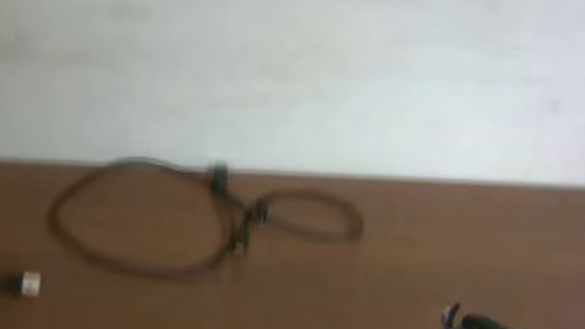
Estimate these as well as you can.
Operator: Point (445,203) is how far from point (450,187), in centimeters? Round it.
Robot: 4 cm
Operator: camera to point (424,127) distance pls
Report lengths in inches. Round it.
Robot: 26 in
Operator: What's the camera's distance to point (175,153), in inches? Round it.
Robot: 25 in
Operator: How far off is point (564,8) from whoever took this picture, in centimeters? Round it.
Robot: 61 cm
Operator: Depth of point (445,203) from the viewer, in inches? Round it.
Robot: 26 in
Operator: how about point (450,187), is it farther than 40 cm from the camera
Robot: yes
